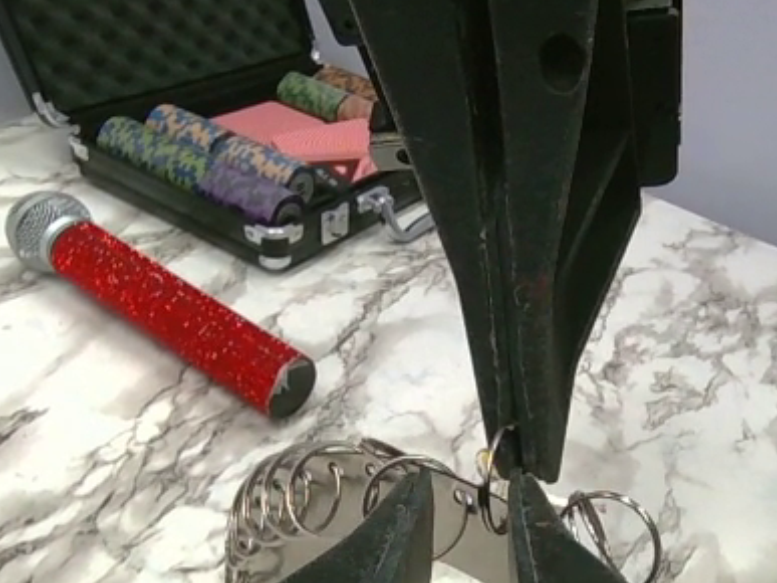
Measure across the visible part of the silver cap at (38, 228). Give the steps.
Physical size ~ 4.9 cm
Opposite edges: (18, 259), (64, 193)
Size in pixels = sqrt((64 - 18)**2 + (259 - 193)**2) = 80 px
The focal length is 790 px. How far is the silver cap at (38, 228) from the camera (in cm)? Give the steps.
Distance = focal length * physical size / size in pixels = 790 * 4.9 / 80 = 48.4 cm
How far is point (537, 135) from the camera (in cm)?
14.0
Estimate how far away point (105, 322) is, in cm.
47.7
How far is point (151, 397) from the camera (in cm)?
43.5
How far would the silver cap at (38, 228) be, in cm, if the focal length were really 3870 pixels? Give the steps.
Distance = focal length * physical size / size in pixels = 3870 * 4.9 / 80 = 237.0 cm
